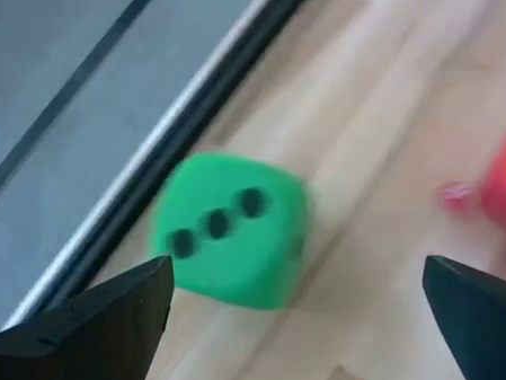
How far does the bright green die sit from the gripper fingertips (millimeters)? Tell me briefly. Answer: Distance from the claw tips to the bright green die is estimated at 93 millimeters.
